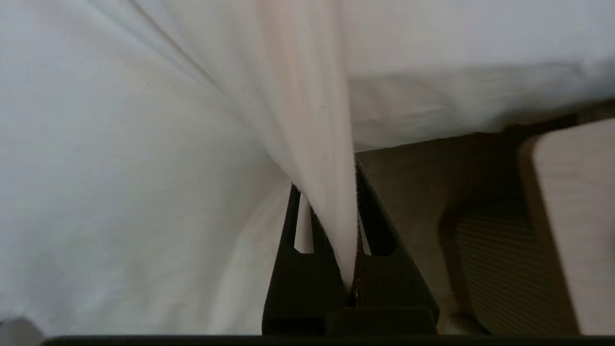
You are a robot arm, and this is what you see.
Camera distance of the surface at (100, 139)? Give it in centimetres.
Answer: approximately 18.5 centimetres
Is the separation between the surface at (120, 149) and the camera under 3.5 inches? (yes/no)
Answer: no
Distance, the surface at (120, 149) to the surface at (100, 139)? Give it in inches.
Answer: approximately 0.6 inches
